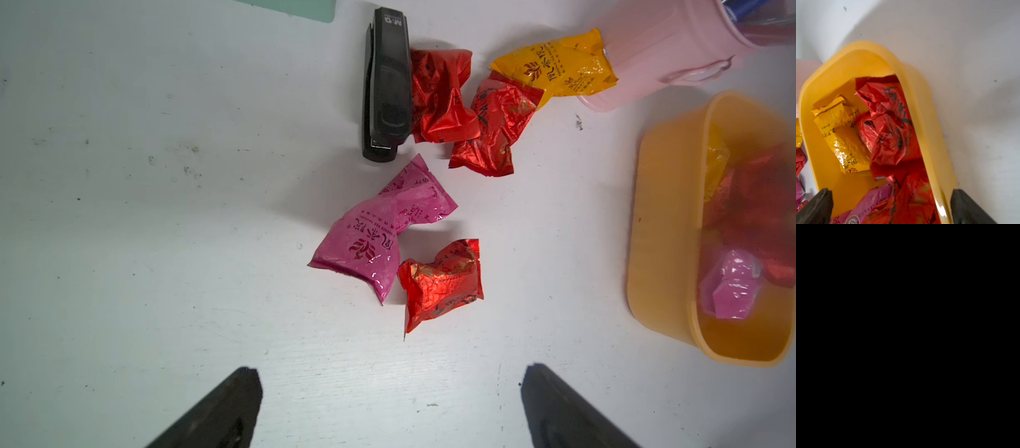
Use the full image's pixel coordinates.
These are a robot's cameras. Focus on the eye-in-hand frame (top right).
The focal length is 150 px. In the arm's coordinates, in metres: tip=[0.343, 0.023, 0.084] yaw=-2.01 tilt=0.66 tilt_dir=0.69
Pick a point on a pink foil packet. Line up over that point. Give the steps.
Pink foil packet: at (859, 212)
Going straight down, the gripper lands at: (931, 150)
Gap right in the picture ≈ -0.055 m
Gap up in the picture ≈ -0.060 m
Picture right, in the arm's axes = (cos(yaw), sin(yaw)) = (cos(-2.01), sin(-2.01)) = (-0.425, -0.905)
Picture up, in the arm's axes = (-sin(yaw), cos(yaw)) = (0.905, -0.425)
Move = gap right × picture right + gap up × picture up = -0.055 × (-0.425, -0.905) + (-0.060) × (0.905, -0.425) = (-0.031, 0.075) m
New position = tip + move = (0.343, 0.023) + (-0.031, 0.075) = (0.312, 0.098) m
Length of the move = √((-0.031)² + 0.075²) = 0.081 m
Lined up before the move (within 0.02 m)? 0.081 ≥ 0.02, so no
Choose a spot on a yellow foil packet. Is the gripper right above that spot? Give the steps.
Yellow foil packet: at (842, 141)
Going straight down, the gripper lands at: (931, 150)
Gap right in the picture ≈ -0.085 m
Gap up in the picture ≈ 0.005 m
Picture right, in the arm's axes = (cos(yaw), sin(yaw)) = (cos(-2.01), sin(-2.01)) = (-0.425, -0.905)
Picture up, in the arm's axes = (-sin(yaw), cos(yaw)) = (0.905, -0.425)
Move = gap right × picture right + gap up × picture up = -0.085 × (-0.425, -0.905) + 0.005 × (0.905, -0.425) = (0.041, 0.075) m
New position = tip + move = (0.343, 0.023) + (0.041, 0.075) = (0.384, 0.098) m
Length of the move = √(0.041² + 0.075²) = 0.085 m
Lined up (within 0.02 m)? 0.085 ≥ 0.02, so no
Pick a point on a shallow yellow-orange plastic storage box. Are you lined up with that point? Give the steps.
Shallow yellow-orange plastic storage box: at (835, 56)
Going straight down, the gripper lands at: (931, 150)
Gap right in the picture ≈ -0.065 m
Gap up in the picture ≈ 0.087 m
Picture right, in the arm's axes = (cos(yaw), sin(yaw)) = (cos(-2.01), sin(-2.01)) = (-0.425, -0.905)
Picture up, in the arm's axes = (-sin(yaw), cos(yaw)) = (0.905, -0.425)
Move = gap right × picture right + gap up × picture up = -0.065 × (-0.425, -0.905) + 0.087 × (0.905, -0.425) = (0.106, 0.022) m
New position = tip + move = (0.343, 0.023) + (0.106, 0.022) = (0.449, 0.045) m
Length of the move = √(0.106² + 0.022²) = 0.108 m
Lined up (within 0.02 m)? 0.108 ≥ 0.02, so no
